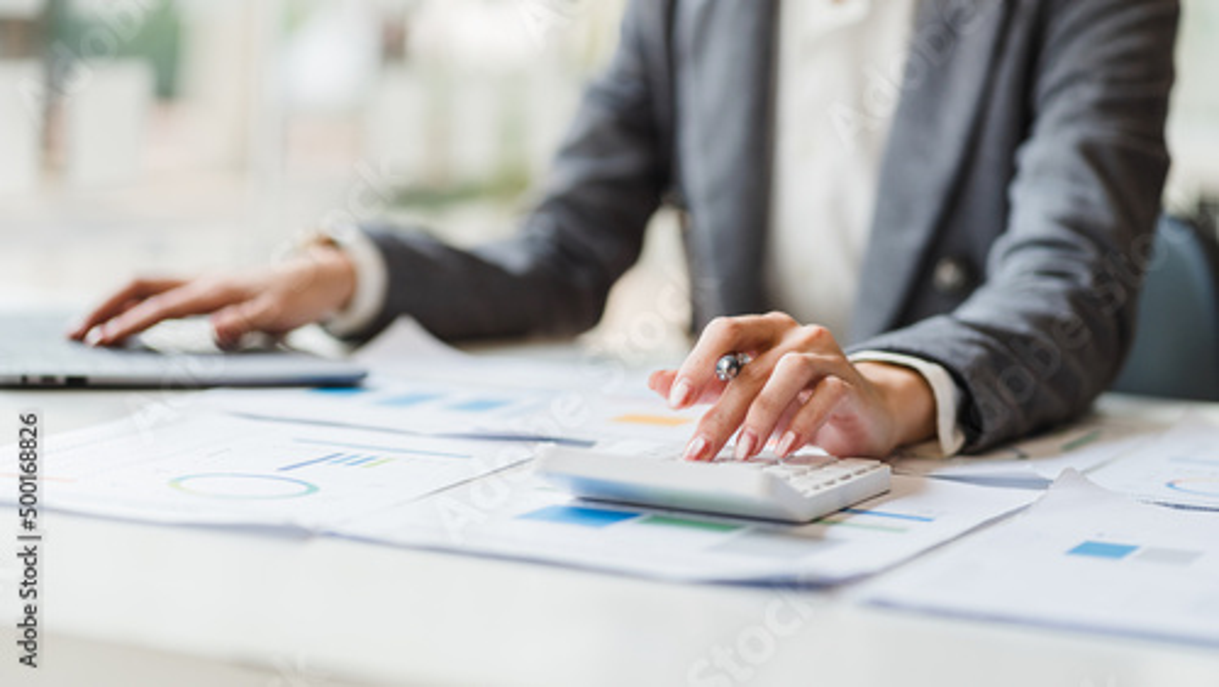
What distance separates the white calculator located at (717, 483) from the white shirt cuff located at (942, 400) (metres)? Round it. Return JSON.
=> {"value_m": 0.23}
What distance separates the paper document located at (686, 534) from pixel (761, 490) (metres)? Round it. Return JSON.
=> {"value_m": 0.04}
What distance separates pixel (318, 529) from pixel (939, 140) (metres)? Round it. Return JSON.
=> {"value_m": 0.64}
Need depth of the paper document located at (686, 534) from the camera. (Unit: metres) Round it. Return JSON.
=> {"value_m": 0.91}
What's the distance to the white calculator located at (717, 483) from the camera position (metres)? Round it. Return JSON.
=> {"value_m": 0.93}
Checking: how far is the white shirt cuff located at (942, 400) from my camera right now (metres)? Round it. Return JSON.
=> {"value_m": 1.12}
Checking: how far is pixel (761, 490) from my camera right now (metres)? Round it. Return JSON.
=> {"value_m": 0.92}
